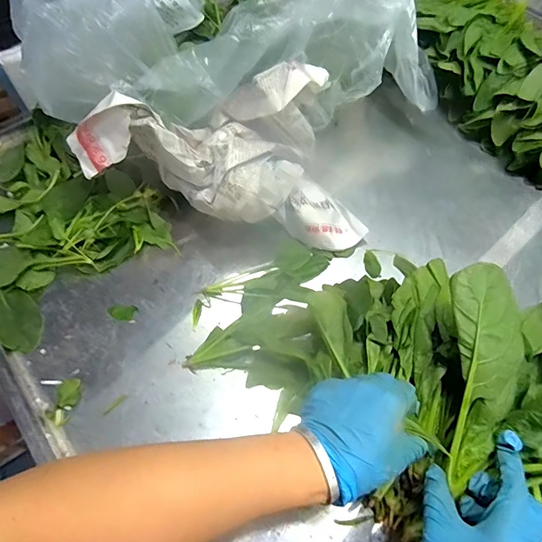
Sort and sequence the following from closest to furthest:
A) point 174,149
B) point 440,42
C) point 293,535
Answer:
1. point 293,535
2. point 174,149
3. point 440,42

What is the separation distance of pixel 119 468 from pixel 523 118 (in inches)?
24.99

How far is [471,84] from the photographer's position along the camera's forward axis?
0.604m

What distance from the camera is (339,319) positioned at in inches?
16.94

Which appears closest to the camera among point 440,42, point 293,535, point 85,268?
point 293,535

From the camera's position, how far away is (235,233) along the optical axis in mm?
590

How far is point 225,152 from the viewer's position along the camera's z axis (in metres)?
0.480

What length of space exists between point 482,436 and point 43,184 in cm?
61.1

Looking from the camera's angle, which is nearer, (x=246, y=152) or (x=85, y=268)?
(x=246, y=152)

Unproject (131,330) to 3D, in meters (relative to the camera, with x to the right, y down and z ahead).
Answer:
(-0.166, 0.069, 0.511)

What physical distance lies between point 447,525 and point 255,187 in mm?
357

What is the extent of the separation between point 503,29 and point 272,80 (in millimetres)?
416

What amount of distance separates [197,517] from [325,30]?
1.781ft

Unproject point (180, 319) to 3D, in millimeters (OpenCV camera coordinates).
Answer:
(-109, 58, 515)

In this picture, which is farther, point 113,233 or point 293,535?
point 113,233

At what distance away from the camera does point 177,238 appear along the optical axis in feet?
1.863

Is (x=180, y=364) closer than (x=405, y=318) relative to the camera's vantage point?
No

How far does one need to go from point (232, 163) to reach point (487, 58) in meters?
0.435

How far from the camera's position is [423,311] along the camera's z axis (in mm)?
416

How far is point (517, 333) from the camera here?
0.344 m

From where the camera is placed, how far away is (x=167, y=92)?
50.1 centimetres

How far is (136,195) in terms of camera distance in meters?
0.551

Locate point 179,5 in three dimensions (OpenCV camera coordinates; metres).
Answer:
(-0.132, -0.383, 0.584)
